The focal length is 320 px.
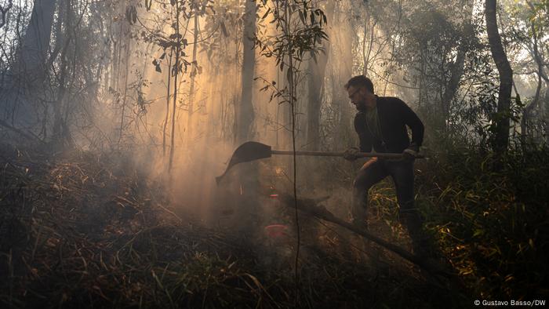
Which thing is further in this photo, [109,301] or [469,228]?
[469,228]

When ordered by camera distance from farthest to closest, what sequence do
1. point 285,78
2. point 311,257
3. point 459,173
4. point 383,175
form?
1. point 285,78
2. point 459,173
3. point 383,175
4. point 311,257

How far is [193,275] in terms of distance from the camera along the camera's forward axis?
2318 mm

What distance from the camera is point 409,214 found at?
313 cm

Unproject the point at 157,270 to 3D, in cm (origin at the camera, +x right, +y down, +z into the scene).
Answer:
(-89, 88, 240)

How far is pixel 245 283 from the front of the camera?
235cm

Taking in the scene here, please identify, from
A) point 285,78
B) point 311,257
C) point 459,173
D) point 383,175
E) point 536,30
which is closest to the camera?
point 311,257

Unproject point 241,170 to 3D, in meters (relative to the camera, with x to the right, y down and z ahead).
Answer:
(-0.52, 0.25, 4.91)

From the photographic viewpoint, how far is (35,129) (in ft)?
18.4

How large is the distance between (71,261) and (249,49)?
181 inches

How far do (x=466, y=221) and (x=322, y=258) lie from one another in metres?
1.48

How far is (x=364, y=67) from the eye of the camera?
984 cm

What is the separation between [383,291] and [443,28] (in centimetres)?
811

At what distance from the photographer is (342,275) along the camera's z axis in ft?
8.98

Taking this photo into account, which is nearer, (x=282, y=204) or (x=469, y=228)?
(x=469, y=228)

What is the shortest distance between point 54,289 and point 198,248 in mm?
1065

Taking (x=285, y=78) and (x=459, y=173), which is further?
(x=285, y=78)

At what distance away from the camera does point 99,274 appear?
223cm

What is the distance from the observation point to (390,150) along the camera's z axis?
3525 mm

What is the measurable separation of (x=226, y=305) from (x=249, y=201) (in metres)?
1.98

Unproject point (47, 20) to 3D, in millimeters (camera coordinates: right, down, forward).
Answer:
(-5309, -3127, 7367)

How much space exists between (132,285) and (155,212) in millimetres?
1287

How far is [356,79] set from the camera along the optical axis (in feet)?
11.4
